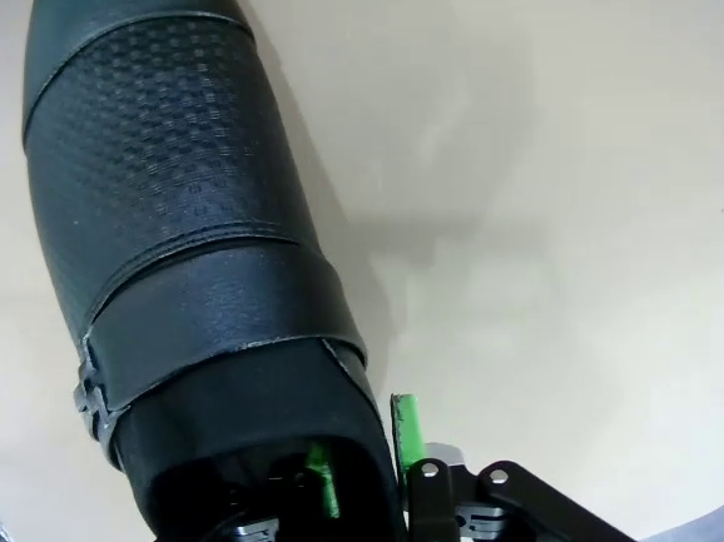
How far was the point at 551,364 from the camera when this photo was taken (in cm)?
18.9

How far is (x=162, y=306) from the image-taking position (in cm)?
8.9

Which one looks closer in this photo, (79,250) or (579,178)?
(79,250)

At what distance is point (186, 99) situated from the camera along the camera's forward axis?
0.10 metres

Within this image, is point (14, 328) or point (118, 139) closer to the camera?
point (118, 139)

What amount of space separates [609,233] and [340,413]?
14.1 centimetres

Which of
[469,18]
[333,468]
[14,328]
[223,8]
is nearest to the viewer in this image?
[333,468]

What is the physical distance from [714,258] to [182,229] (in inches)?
8.71

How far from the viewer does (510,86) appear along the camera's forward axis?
0.16m

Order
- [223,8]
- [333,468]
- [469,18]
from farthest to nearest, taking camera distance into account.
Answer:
[469,18]
[223,8]
[333,468]

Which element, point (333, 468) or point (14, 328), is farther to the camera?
point (14, 328)

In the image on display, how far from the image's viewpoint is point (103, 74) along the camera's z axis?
9.9 centimetres

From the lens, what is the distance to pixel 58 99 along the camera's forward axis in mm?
101

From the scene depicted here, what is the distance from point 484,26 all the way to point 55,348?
0.819ft

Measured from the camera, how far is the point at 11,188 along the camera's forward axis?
17.4 centimetres

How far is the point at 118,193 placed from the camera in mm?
96

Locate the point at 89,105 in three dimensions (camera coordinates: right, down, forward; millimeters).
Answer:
(-71, -44, 99)

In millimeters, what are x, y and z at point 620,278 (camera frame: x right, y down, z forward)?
(112, 3, 176)

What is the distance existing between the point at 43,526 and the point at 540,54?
43.7 cm

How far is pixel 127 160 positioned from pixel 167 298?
0.04 meters

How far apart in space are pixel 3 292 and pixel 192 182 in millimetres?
184

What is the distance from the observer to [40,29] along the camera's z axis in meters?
0.11

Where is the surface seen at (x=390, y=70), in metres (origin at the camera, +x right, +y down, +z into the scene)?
(0.010, -0.074, 0.156)
